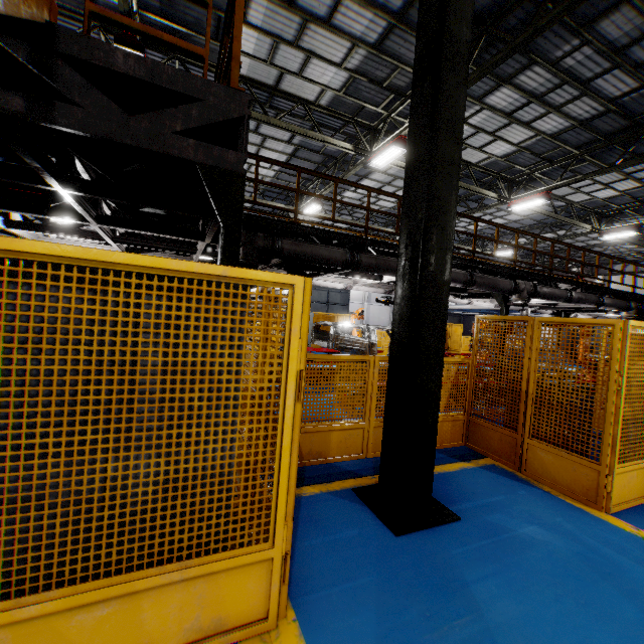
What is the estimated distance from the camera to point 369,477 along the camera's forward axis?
13.6ft

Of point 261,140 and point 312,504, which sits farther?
point 261,140

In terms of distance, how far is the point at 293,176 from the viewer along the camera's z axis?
54.6 feet

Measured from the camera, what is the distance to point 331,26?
796 centimetres

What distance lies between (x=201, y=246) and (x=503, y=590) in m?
7.44

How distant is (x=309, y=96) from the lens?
10.6 m

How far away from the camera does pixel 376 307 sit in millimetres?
39375

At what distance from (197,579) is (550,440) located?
4506 millimetres

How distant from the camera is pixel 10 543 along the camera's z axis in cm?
160

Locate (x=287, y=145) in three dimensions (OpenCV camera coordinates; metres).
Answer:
(-1.48, -7.55, 13.76)

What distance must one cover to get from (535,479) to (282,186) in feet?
23.9

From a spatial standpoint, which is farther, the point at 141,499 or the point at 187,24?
the point at 187,24

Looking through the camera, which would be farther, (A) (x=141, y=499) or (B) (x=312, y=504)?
(B) (x=312, y=504)

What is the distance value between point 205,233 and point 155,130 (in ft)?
13.1

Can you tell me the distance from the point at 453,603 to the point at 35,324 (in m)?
3.19

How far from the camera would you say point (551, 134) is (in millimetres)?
11539

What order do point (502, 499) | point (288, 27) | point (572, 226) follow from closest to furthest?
point (502, 499)
point (288, 27)
point (572, 226)

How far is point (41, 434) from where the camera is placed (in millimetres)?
1627

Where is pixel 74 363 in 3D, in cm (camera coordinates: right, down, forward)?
(-128, 22, 167)

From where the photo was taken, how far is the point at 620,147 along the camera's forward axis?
11.9 meters

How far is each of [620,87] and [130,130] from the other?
12945 millimetres

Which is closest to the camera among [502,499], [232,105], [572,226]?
[232,105]

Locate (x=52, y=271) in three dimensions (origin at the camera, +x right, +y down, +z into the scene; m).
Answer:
(-1.35, -0.25, 1.61)
